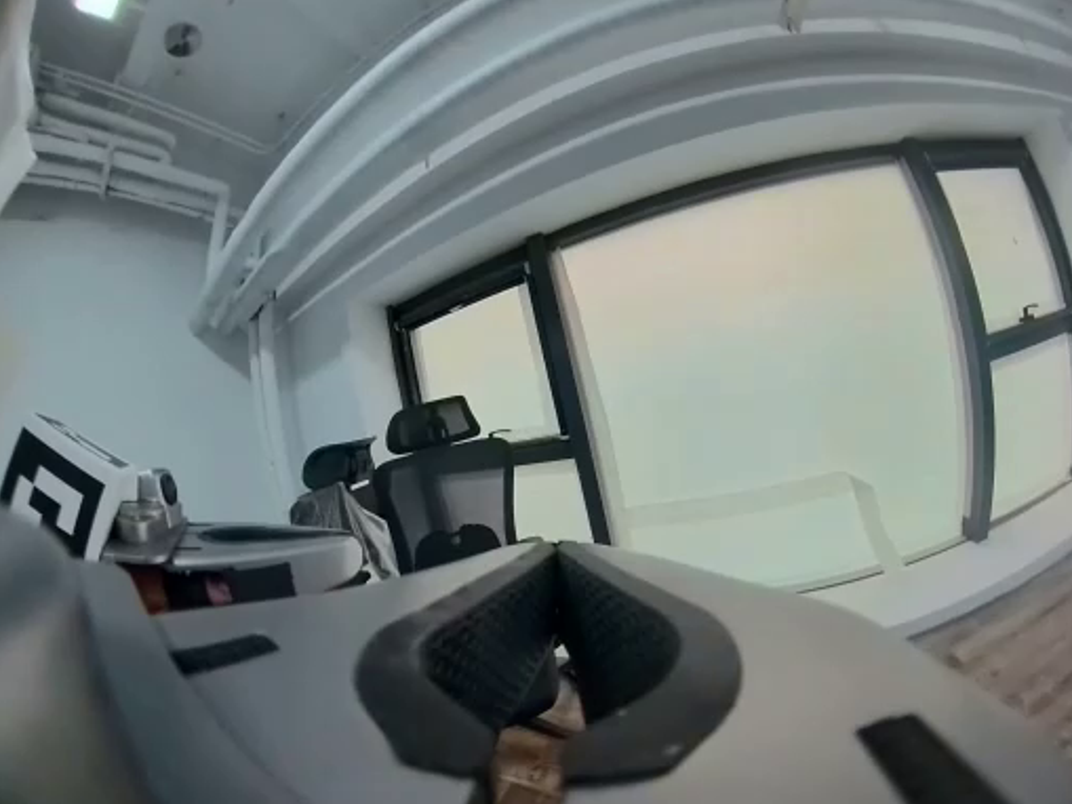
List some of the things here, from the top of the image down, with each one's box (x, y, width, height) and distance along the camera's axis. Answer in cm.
black mesh office chair: [373, 396, 191, 341]; 106.3 cm
gray cloth: [291, 484, 109, 95]; 98.5 cm

